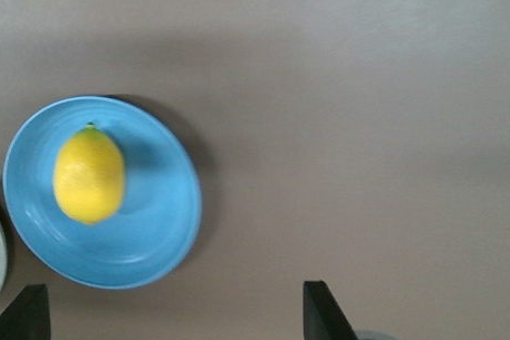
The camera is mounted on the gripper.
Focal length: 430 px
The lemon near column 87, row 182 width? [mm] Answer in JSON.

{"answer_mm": 70}

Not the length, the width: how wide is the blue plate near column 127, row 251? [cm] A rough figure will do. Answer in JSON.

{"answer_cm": 19}

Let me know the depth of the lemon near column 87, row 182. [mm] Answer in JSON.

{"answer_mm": 363}

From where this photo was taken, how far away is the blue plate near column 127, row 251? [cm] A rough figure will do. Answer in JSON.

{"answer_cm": 44}

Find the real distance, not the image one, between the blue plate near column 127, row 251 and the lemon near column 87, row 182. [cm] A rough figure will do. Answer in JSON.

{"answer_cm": 11}

